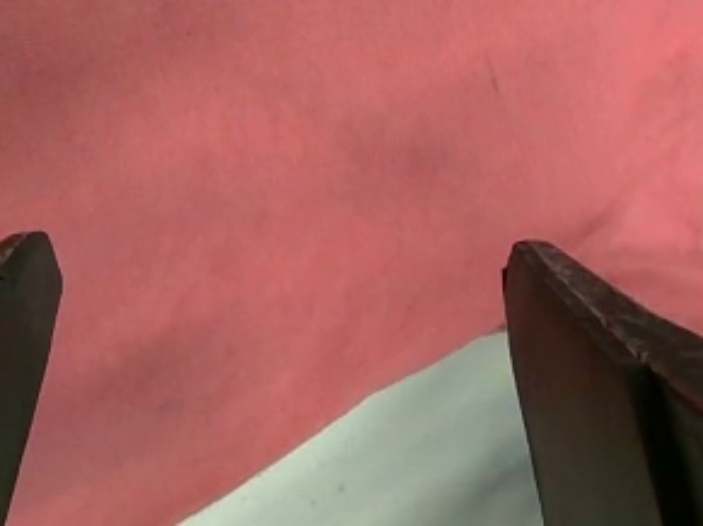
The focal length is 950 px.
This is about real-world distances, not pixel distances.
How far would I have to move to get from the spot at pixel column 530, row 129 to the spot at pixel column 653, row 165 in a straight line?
About 6.0 centimeters
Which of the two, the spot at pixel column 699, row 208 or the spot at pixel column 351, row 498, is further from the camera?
The spot at pixel column 699, row 208
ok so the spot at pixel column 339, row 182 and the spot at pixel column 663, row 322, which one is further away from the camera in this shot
The spot at pixel column 339, row 182
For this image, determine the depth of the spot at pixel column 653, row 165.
About 30.6 centimeters
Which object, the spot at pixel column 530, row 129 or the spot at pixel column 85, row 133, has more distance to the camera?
The spot at pixel column 530, row 129
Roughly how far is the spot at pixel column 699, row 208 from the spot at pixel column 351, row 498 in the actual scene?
About 15.3 centimeters
